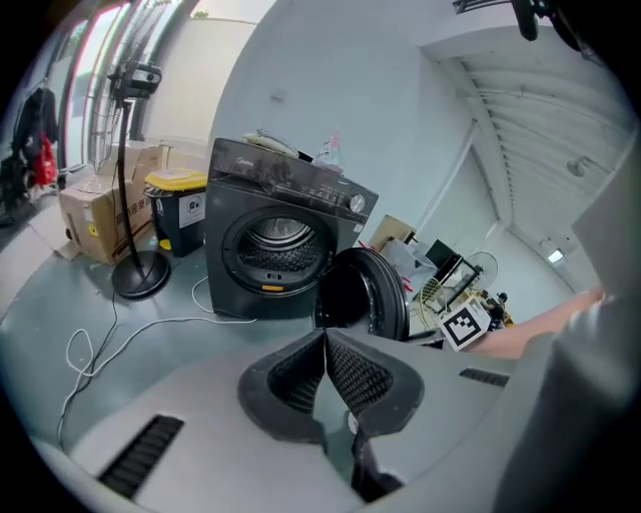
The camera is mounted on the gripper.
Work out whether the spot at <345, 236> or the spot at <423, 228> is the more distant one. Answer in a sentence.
The spot at <423, 228> is more distant.
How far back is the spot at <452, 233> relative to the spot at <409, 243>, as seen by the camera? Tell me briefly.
Around 48.3 cm deeper.
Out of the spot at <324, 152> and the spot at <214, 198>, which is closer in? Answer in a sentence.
The closer one is the spot at <214, 198>.
